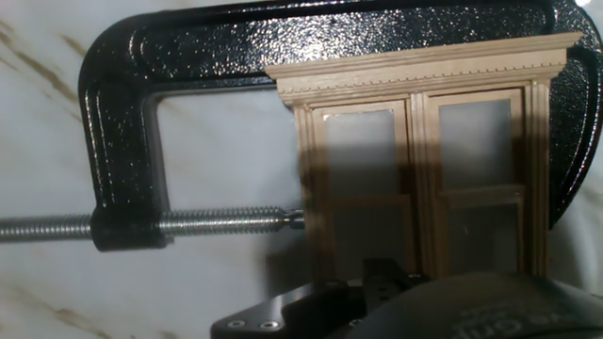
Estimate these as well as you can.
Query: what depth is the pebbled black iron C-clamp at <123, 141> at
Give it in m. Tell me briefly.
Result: About 0.248 m.
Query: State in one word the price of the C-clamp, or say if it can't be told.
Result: Unknown
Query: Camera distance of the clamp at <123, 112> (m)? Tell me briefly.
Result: Estimated at 0.245 m.
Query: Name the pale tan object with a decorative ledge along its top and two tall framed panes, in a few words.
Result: A miniature double window
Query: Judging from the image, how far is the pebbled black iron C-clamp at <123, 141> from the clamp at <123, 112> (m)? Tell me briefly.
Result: Just about 0.017 m.
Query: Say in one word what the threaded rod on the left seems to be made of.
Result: Metal
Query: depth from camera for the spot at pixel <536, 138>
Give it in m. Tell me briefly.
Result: Approximately 0.232 m.
